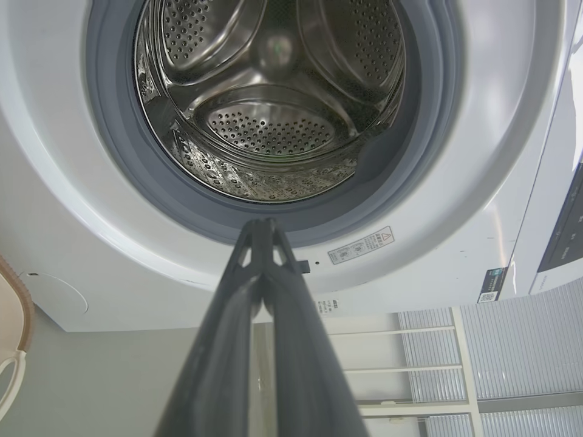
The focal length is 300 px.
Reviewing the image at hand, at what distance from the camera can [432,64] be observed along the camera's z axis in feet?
0.83

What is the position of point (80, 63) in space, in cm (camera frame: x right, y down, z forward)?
(-19.4, -14.3, 25.2)

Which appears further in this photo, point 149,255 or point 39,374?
point 39,374

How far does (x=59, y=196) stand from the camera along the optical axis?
318 mm

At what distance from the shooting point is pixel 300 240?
36.9 centimetres

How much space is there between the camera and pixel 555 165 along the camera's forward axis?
29.5cm

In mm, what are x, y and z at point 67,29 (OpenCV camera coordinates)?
(-195, -166, 235)

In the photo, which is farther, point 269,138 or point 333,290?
point 269,138

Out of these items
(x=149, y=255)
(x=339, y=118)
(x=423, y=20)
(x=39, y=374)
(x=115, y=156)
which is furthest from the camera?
(x=339, y=118)

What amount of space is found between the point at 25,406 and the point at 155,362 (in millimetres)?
355

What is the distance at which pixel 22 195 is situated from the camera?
0.32 m

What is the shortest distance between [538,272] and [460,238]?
0.13 m

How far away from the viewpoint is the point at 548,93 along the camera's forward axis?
254 mm

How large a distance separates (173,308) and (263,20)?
535 mm

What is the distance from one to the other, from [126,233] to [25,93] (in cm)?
18.5

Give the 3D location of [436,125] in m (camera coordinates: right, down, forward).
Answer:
(0.133, -0.087, 0.285)

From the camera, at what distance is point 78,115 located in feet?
0.92

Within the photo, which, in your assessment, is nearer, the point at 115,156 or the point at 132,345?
the point at 115,156

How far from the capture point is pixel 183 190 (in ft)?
1.21

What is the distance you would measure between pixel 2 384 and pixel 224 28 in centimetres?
64.9

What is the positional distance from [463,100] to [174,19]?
0.55 m

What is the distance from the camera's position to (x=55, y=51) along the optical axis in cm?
24.5

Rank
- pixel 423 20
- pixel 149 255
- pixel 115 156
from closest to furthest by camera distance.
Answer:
pixel 423 20, pixel 115 156, pixel 149 255
